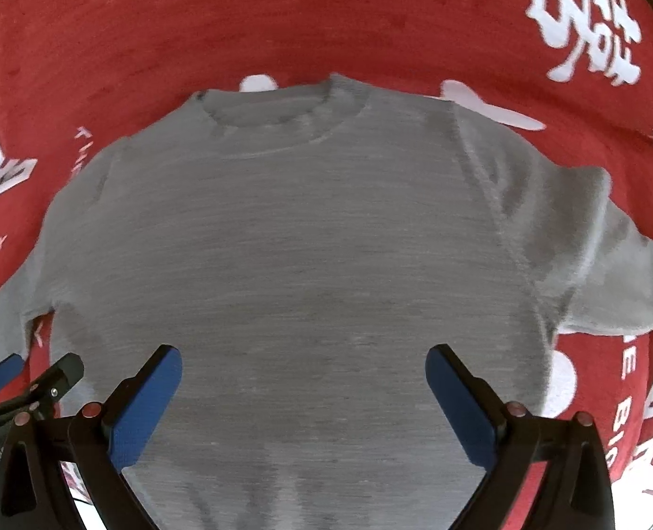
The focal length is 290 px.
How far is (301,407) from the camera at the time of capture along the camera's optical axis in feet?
0.525

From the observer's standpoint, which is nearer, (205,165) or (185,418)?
(185,418)

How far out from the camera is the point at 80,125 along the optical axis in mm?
234

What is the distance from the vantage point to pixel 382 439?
5.97 inches

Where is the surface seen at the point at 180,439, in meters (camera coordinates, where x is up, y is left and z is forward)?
(-0.122, 0.098, 0.156)

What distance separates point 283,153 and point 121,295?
17.1 centimetres

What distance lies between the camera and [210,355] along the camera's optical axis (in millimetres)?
172

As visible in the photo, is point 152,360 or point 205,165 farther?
point 205,165

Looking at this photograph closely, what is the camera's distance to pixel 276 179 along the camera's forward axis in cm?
20.3

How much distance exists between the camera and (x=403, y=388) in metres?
0.159

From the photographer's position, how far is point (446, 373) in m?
0.090

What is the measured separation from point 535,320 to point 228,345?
0.678 feet

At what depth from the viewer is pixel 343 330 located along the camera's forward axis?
0.171 m

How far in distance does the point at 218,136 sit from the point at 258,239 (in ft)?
0.357

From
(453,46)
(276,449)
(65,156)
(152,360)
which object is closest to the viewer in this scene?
(152,360)

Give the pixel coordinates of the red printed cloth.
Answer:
[263,14]

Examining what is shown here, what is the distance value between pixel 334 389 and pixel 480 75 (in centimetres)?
30.7

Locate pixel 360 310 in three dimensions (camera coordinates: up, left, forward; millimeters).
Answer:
(-28, -21, 174)
